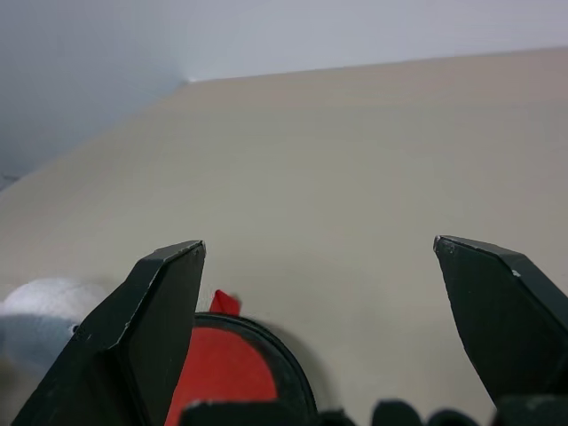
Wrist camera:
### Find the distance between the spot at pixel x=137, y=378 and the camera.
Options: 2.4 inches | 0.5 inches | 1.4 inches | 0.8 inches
2.4 inches

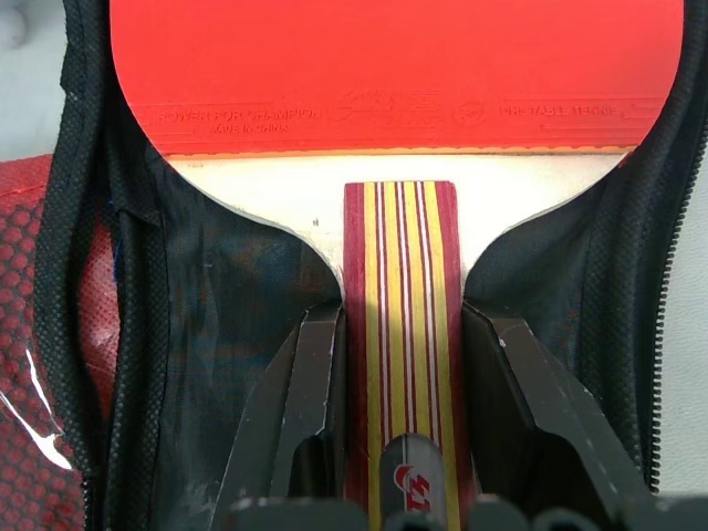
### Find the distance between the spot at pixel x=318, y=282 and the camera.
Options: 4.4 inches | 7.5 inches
4.4 inches

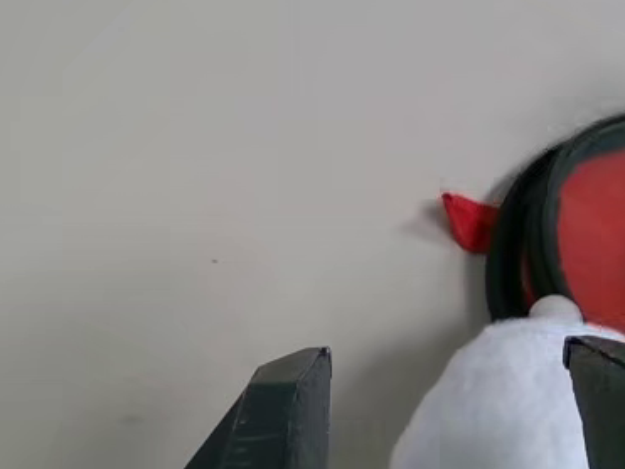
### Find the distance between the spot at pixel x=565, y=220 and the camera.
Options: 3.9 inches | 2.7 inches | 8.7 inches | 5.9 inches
8.7 inches

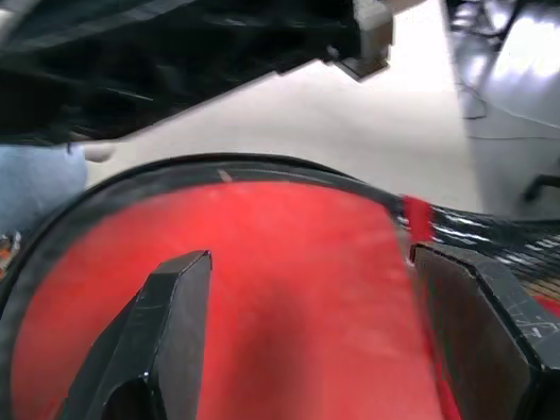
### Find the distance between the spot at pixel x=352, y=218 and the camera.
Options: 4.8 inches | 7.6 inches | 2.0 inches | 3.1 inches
7.6 inches

